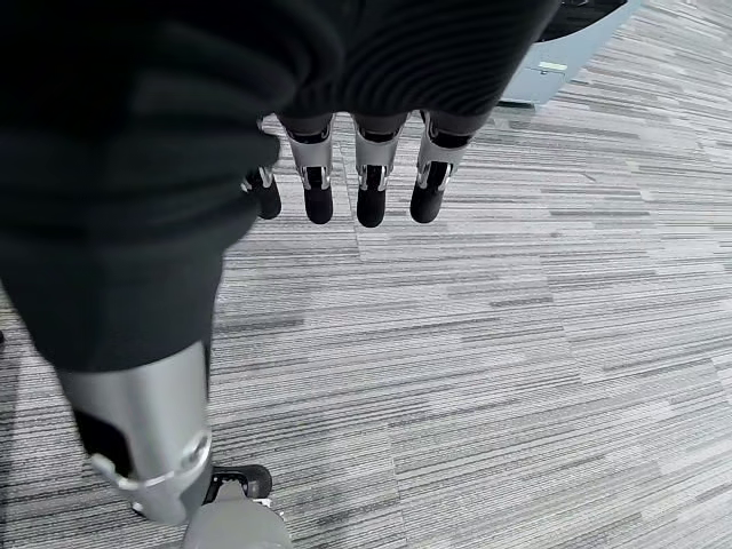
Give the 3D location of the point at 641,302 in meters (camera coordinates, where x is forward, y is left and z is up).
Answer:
(0.923, -0.749, -0.030)

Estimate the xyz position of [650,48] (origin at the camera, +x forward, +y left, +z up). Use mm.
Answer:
(1420, -1206, 970)

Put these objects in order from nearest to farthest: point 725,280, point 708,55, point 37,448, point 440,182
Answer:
point 440,182 → point 37,448 → point 725,280 → point 708,55

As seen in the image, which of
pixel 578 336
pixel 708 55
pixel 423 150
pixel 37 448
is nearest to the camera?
pixel 423 150

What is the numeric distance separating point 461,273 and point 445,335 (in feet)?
0.487

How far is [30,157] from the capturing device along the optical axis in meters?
0.035

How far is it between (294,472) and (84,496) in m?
0.278

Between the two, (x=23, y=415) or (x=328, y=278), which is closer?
(x=23, y=415)

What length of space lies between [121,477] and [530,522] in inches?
30.81

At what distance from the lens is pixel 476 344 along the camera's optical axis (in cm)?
72.9

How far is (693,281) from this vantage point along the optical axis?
1.021m

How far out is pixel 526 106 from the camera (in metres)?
1.039

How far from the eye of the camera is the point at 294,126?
0.316 feet

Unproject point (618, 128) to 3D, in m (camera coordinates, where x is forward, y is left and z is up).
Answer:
(1.152, -0.863, 0.520)

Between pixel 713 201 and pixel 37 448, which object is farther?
pixel 713 201

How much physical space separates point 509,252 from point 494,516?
0.542 meters

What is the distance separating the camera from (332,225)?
71.5cm

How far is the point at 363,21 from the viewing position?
48mm

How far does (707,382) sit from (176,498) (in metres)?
1.278

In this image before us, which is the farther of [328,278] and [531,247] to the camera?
[531,247]

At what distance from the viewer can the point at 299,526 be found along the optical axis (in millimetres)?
539

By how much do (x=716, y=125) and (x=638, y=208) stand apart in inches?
32.07

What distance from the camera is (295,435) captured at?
0.575m
